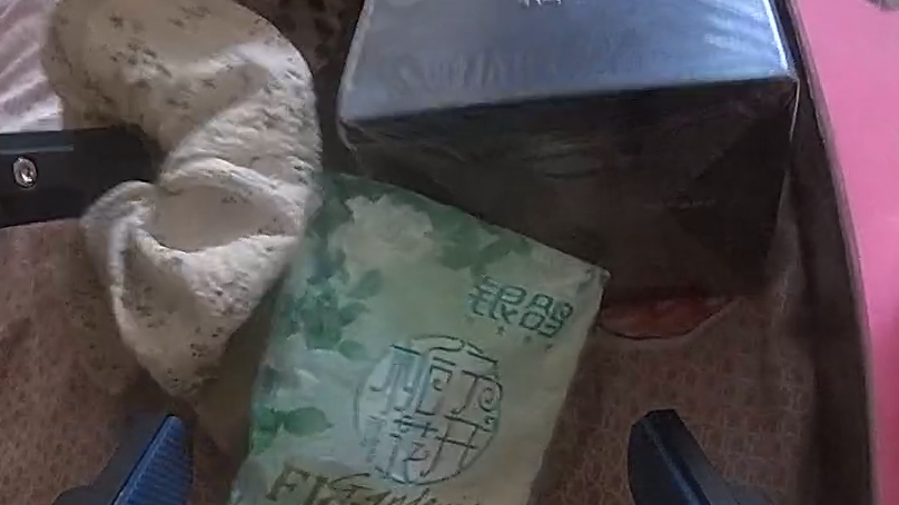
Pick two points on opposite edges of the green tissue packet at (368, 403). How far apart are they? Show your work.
Real size ≈ 5.0 cm
Edge pixels: (260, 367), (541, 462)
Apparent size = √((541 − 260)² + (462 − 367)²) = 297 px
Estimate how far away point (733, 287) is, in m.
0.136
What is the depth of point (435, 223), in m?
0.112
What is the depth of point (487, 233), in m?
0.113
